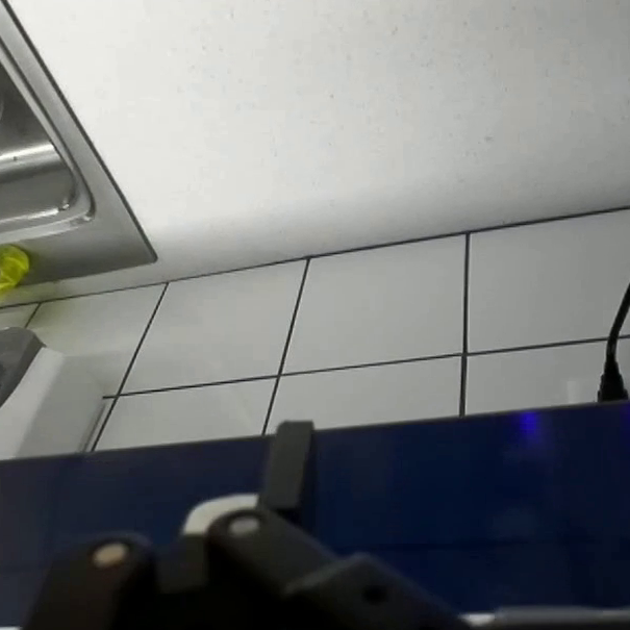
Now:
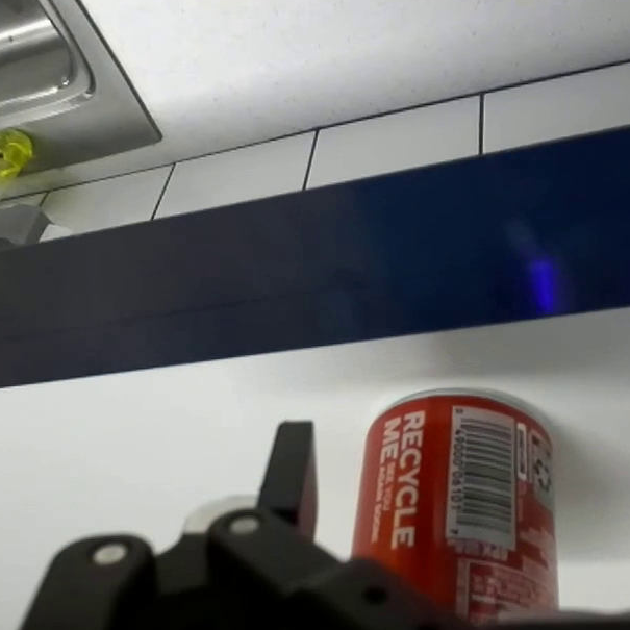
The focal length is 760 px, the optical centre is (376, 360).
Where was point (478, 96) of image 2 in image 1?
[464, 236]
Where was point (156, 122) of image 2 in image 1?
[153, 245]
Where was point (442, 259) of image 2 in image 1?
[442, 534]
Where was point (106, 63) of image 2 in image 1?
[107, 189]
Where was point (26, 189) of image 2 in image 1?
[20, 299]
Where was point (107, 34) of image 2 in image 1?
[111, 166]
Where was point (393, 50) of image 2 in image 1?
[384, 192]
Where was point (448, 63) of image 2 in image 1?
[436, 205]
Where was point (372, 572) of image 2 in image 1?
on the gripper
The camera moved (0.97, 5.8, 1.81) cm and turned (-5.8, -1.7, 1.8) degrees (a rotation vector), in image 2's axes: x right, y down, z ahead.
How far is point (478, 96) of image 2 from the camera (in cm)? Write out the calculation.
In image 1: (464, 236)
Lens distortion: small
With the camera's turn undone = (464, 236) rotated by (5.8, 1.7, -1.8) degrees = (484, 152)
Parallax in y = 152 − 96 = 56 px
Pixels from centre = 152 − 360 = -208 px
Depth = (focal length × move down − pixels from centre × move ahead) ÷ parallax = (760 × 5.8 − (-208) × 1.81) ÷ 56 = (4408 − (-376.48)) ÷ 56 = 4784.48 ÷ 56 = 85.4 cm
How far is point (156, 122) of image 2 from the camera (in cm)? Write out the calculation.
In image 1: (153, 245)
Lens distortion: small
With the camera's turn undone = (153, 245) rotated by (5.8, 1.7, -1.8) degrees = (168, 173)
Parallax in y = 173 − 122 = 51 px
Pixels from centre = 173 − 360 = -187 px
Depth = (focal length × move down − pixels from centre × move ahead) ÷ parallax = (760 × 5.8 − (-187) × 1.81) ÷ 51 = (4408 − (-338.47)) ÷ 51 = 4746.47 ÷ 51 = 93.1 cm
